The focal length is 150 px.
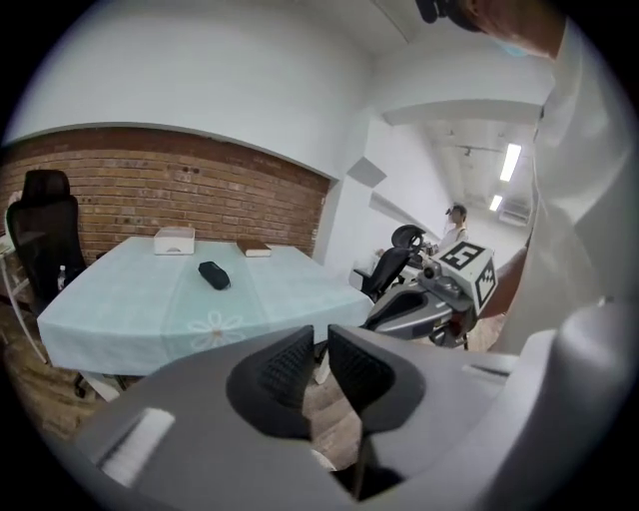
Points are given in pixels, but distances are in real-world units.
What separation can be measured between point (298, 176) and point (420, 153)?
7.336 ft

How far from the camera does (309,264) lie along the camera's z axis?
926 millimetres

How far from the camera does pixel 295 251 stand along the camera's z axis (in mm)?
1157

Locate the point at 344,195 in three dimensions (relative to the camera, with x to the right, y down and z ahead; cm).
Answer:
(19.7, -50.7, 124.2)

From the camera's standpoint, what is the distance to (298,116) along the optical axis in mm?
843

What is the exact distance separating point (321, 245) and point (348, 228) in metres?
0.299

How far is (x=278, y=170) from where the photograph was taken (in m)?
1.027

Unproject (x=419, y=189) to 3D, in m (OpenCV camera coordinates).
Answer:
(1.671, -1.109, 2.200)

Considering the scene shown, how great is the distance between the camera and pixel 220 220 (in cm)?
90.3

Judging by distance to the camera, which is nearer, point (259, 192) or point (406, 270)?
point (259, 192)

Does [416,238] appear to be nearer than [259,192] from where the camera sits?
Yes

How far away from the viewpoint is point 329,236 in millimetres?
1293

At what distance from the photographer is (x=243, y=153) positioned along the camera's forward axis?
0.841m

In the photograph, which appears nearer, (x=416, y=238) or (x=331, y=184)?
(x=416, y=238)

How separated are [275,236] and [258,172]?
505mm

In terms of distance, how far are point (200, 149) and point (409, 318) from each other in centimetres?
124.6

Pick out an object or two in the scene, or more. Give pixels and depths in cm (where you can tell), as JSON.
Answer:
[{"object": "case", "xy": [214, 275], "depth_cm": 44.6}, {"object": "person", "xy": [456, 225]}]

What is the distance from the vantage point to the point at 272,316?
16.19 inches
